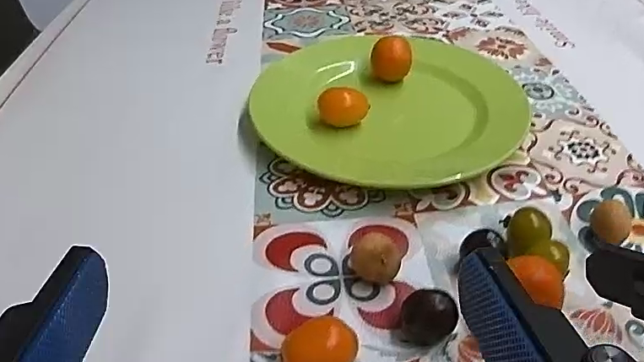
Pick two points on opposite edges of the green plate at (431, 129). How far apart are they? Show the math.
Real size ≈ 21.4 cm
Edges: (248, 106), (530, 119)
Size in the image = √((530 - 248)² + (119 - 106)²) = 282 px
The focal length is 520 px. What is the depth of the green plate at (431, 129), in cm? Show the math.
Depth = focal length · real size / size in the image = 520 · 21.4 / 282 = 39.5 cm
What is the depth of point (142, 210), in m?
0.33
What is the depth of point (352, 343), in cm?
21.7
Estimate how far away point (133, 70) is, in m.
0.51
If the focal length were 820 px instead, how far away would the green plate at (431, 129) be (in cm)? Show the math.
Depth = focal length · real size / size in the image = 820 · 21.4 / 282 = 62.2 cm
